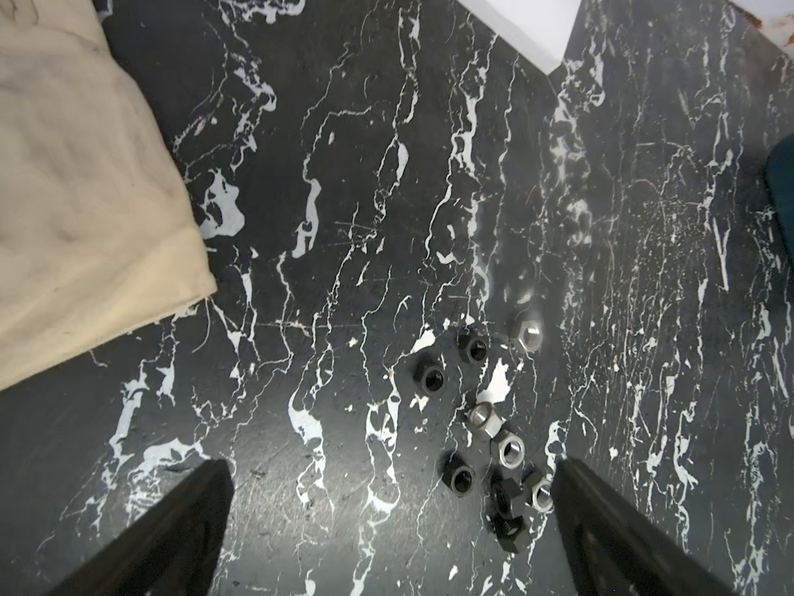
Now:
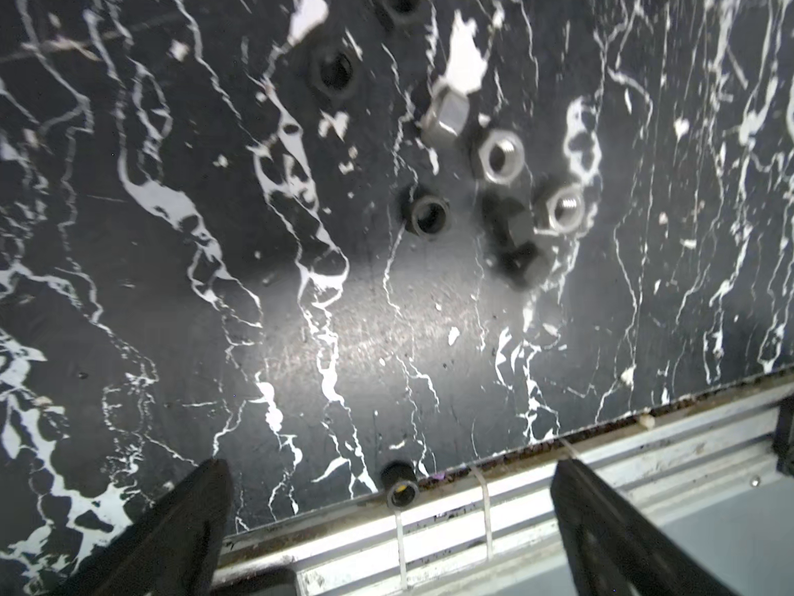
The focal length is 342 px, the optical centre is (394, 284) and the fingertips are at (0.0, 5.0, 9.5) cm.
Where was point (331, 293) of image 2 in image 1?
[381, 516]
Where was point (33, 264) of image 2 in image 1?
[207, 446]
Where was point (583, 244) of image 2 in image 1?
[549, 518]
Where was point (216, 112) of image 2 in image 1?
[358, 379]
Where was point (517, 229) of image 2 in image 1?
[516, 506]
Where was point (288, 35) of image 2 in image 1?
[411, 349]
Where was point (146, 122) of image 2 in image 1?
[318, 375]
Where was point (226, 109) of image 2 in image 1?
[364, 379]
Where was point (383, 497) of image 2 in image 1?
out of view
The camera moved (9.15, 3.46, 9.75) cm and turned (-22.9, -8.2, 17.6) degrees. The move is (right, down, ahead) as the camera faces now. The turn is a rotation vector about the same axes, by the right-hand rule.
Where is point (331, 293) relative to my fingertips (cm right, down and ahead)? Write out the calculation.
Match in image 1: (381, 516)
Lens distortion: small
Corrected for the turn = (381, 516) rotated by (22.9, 8.2, -17.6) degrees = (470, 343)
Disparity in x = 470 − 331 = 139 px
Pixels from centre = 470 − 394 = 76 px
Depth = (focal length × move right − pixels from centre × move ahead) ÷ disparity = (342 × 9.15 − 76 × 9.75) ÷ 139 = (3129.3 − 741) ÷ 139 = 2388.3 ÷ 139 = 17.2 cm
Right of the camera = (x − centre x) × depth ÷ focal length = (331 − 394) × 17.2 ÷ 342 = -3.2 cm
Down from the camera = (y − centre y) × depth ÷ focal length = (293 − 284) × 17.2 ÷ 342 = 0.5 cm
From the fingertips = (right, down, depth) − fingertips = (-3.2, 0.5, 17.2) − (0.0, 5.0, 9.5) = (-3.2, -4.5, 7.7) cm
Between the fingers? no
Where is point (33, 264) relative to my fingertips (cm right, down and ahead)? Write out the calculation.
Match in image 1: (207, 446)
Lens distortion: small
Corrected for the turn = (207, 446) rotated by (22.9, 8.2, -17.6) degrees = (311, 329)
Disparity in x = 311 − 33 = 278 px
Pixels from centre = 311 − 394 = -83 px
Depth = (focal length × move right − pixels from centre × move ahead) ÷ disparity = (342 × 9.15 − (-83) × 9.75) ÷ 278 = (3129.3 − (-809.25)) ÷ 278 = 3938.55 ÷ 278 = 14.2 cm
Right of the camera = (x − centre x) × depth ÷ focal length = (33 − 394) × 14.2 ÷ 342 = -15.0 cm
Down from the camera = (y − centre y) × depth ÷ focal length = (264 − 284) × 14.2 ÷ 342 = -0.8 cm
From the fingertips = (right, down, depth) − fingertips = (-15.0, -0.8, 14.2) − (0.0, 5.0, 9.5) = (-15.0, -5.8, 4.7) cm
Between the fingers? no
